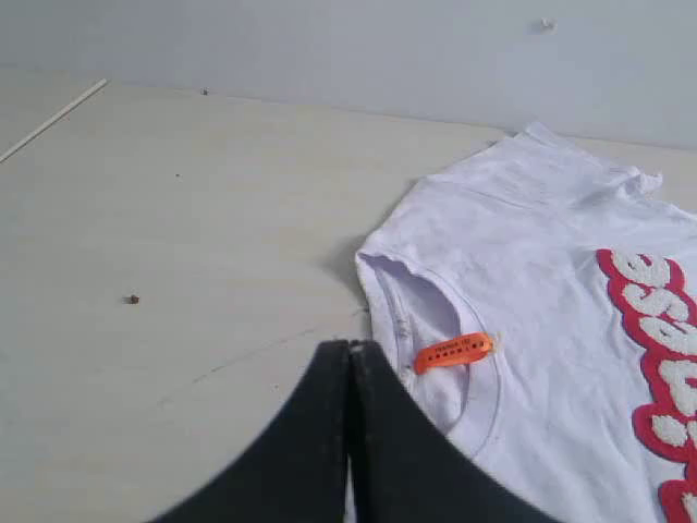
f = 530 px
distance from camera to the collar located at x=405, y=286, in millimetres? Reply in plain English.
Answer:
The collar located at x=405, y=286 is at a depth of 402 mm.
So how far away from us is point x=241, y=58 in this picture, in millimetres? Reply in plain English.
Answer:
The camera is separated from point x=241, y=58 by 649 mm.
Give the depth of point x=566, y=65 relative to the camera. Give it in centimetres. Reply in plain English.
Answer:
The range from the camera to point x=566, y=65 is 62.3 cm.
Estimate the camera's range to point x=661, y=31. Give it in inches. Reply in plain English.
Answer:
In this image, the depth of point x=661, y=31 is roughly 23.3 in.
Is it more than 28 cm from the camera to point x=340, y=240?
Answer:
Yep.
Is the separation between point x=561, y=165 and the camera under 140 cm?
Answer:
Yep.
